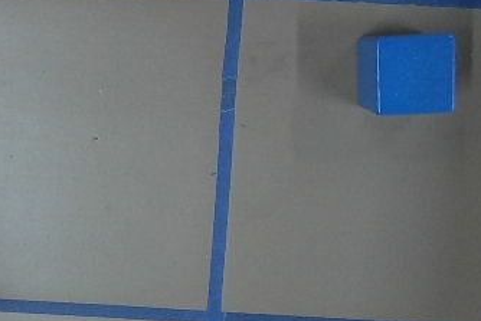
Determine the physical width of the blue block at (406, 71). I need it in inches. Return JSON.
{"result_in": 2.3}
